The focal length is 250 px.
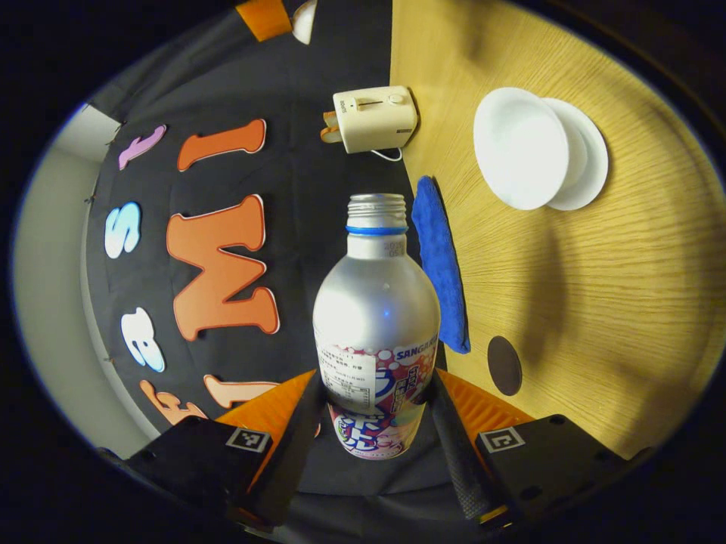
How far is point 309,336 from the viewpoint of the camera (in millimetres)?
536

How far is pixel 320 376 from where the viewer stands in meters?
0.13

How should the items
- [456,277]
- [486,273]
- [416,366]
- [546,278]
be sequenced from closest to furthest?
1. [416,366]
2. [546,278]
3. [486,273]
4. [456,277]

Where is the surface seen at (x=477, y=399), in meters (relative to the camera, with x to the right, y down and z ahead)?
(0.054, 0.069, 0.091)

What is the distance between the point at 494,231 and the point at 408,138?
34.2 cm

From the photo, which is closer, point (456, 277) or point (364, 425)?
point (364, 425)

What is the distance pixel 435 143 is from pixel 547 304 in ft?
1.06

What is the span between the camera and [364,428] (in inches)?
4.04

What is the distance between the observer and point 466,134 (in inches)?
9.12

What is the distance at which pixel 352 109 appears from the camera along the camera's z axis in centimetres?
33.3

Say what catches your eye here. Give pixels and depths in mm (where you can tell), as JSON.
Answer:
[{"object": "white teacup", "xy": [522, 149]}, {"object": "cream toaster", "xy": [376, 118], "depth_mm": 347}, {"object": "silver water bottle", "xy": [376, 302]}, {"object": "wooden counter", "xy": [606, 302]}, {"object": "dark round coaster", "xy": [504, 365], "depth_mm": 250}, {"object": "blue cloth", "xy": [442, 264], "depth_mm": 411}]

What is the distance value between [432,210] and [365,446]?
0.40m

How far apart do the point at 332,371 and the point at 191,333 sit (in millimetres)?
639

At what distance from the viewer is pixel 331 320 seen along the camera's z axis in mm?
95

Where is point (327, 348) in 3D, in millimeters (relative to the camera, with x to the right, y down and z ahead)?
(-15, 37, 98)

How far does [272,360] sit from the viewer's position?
529 millimetres

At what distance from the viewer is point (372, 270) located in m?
0.10

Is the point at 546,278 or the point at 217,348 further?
the point at 217,348
